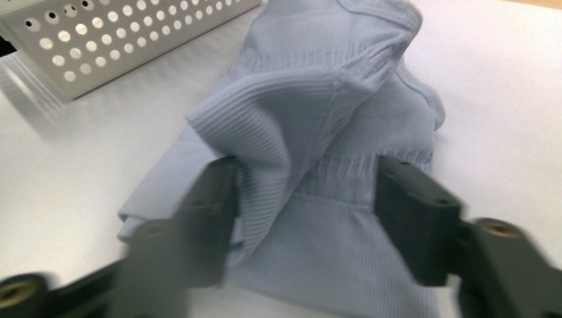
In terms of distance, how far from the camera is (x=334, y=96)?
97 millimetres

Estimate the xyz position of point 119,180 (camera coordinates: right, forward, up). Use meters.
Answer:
(-0.115, 0.206, -0.016)

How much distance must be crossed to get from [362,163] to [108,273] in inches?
5.81

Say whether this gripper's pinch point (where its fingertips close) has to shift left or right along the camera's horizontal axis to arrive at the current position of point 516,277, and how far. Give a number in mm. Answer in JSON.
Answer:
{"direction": "right", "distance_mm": 33}

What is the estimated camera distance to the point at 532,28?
27.5 centimetres

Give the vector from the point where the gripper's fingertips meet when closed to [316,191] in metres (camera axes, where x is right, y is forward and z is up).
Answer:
(0.013, 0.065, -0.014)

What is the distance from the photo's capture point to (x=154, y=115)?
0.251 m

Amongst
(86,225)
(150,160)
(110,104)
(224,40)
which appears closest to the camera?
(86,225)

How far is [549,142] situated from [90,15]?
368 mm

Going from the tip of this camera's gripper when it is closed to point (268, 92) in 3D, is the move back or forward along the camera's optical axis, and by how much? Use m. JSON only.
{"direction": "back", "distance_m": 0.025}

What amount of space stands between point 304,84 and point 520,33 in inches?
11.80

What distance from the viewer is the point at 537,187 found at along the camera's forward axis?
0.542ft

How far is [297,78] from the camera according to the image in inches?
3.52

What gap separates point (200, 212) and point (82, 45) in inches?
10.89

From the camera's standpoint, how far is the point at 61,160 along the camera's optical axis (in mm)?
226

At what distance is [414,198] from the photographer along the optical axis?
76 mm

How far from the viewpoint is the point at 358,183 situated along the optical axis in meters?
0.173

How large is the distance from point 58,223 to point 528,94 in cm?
34.5

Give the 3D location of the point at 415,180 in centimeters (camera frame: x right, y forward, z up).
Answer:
(3.9, 8.3, -0.6)

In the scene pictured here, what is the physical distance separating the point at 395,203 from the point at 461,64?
0.744 feet

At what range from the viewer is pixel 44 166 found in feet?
0.736

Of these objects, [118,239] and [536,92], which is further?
[536,92]

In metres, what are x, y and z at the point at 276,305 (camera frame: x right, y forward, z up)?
(-0.002, 0.141, -0.072)

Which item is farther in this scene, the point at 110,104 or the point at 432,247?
the point at 110,104

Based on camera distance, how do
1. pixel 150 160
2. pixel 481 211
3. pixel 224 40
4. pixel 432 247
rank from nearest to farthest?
pixel 432 247, pixel 481 211, pixel 150 160, pixel 224 40

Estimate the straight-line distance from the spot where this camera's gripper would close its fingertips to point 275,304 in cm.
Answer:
7.2

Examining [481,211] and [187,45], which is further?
[187,45]
